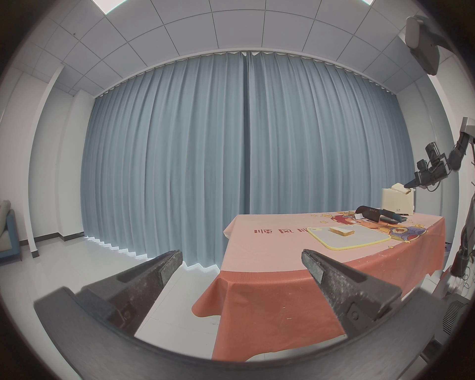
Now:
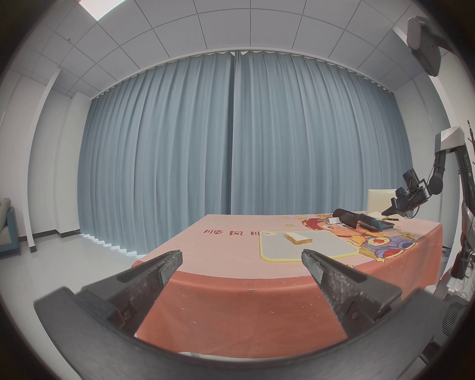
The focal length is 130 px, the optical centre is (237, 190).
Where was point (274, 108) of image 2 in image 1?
[288, 110]
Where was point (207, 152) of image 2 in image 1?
[224, 152]
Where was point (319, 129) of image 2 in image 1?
[330, 130]
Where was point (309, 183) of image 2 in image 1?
[322, 183]
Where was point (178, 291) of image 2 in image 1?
[284, 291]
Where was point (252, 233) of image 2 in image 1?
[299, 230]
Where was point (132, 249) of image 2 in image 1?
[142, 252]
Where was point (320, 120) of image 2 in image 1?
[331, 122]
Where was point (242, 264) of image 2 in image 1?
hidden
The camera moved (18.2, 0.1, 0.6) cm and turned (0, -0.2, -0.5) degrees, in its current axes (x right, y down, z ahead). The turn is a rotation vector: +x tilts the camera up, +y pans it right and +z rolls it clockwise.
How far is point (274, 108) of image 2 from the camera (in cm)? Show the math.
In image 1: (288, 110)
Lens distortion: too large to triangulate
Estimated depth ≈ 124.5 cm
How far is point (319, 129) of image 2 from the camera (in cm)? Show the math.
In image 1: (330, 130)
Lens distortion: too large to triangulate
Estimated depth ≈ 122.1 cm
